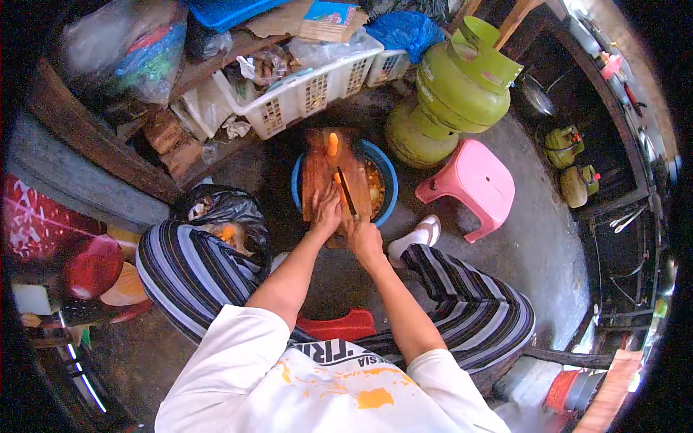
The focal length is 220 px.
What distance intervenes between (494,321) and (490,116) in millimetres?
443

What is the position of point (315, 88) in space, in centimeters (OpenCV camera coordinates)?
(-6.2, -25.9, 41.7)

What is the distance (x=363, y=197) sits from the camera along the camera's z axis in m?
0.61

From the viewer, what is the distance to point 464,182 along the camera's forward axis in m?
0.61

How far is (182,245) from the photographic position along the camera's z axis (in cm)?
23.1

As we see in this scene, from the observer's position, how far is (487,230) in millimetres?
667

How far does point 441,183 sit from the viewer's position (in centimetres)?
66.7

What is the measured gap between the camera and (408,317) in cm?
32.8

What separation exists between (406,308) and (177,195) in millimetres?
546

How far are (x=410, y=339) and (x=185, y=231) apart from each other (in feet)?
1.26

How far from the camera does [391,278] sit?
0.39m

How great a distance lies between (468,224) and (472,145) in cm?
31.7

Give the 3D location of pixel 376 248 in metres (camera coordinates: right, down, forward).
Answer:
(0.066, 0.077, 0.449)

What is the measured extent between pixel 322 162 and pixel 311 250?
284mm

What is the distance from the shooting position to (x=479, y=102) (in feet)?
1.24

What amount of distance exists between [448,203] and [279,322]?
75.9 cm

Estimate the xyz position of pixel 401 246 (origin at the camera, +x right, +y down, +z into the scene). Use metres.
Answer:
(0.166, 0.104, 0.634)

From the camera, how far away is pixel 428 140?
636mm
